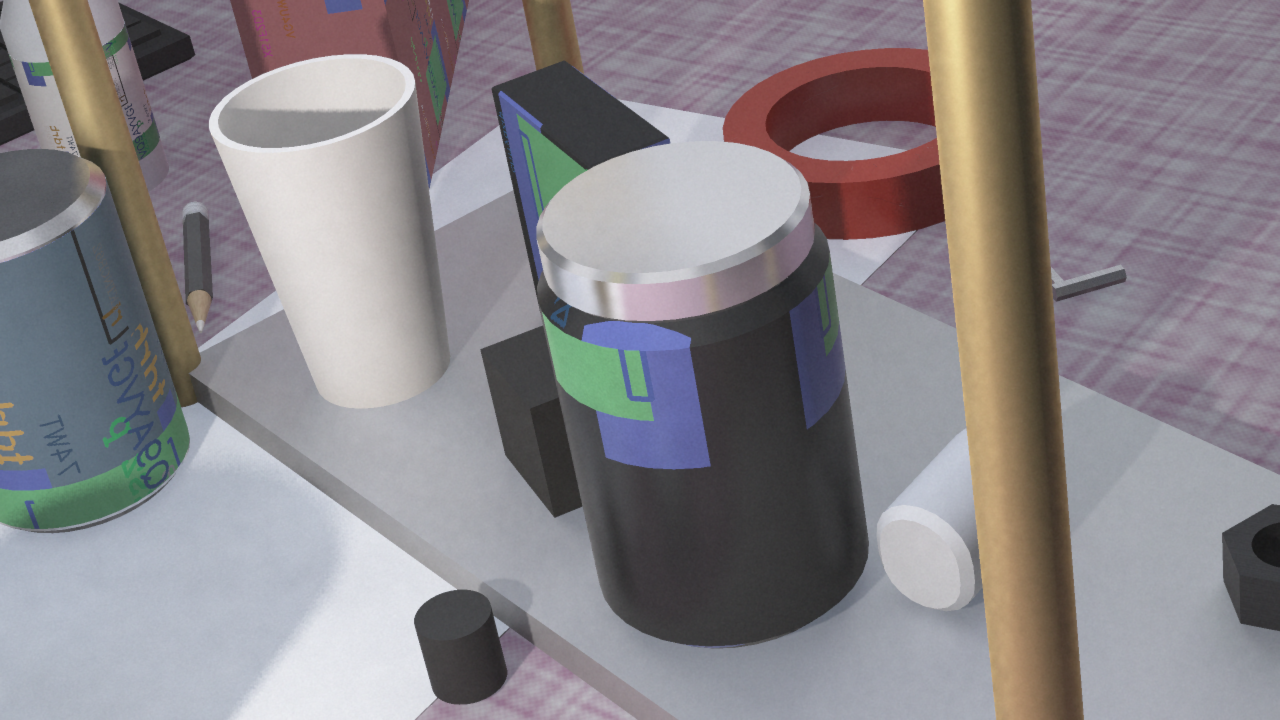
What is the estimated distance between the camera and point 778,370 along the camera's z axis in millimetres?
583

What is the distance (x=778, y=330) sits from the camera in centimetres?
57.7

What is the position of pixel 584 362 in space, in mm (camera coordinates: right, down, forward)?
(-14, 1, 586)

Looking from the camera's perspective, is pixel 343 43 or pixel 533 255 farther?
pixel 343 43

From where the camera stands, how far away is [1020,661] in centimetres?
44.9

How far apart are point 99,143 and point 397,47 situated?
168 mm

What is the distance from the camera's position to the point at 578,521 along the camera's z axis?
27.28 inches

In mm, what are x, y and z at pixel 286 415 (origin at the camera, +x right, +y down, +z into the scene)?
(-120, 19, 771)

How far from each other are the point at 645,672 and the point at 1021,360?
9.65 inches

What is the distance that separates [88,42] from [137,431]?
0.421ft

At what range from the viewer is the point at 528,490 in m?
0.711

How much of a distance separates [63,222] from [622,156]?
19.6 centimetres

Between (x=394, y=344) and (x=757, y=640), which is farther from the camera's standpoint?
(x=394, y=344)

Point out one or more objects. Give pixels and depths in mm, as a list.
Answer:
- jar (704, 391): 578 mm
- cap (460, 646): 637 mm

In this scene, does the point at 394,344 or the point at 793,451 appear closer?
the point at 793,451

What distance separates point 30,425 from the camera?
727mm

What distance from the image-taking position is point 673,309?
1.864 ft

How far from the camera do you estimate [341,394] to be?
765 millimetres
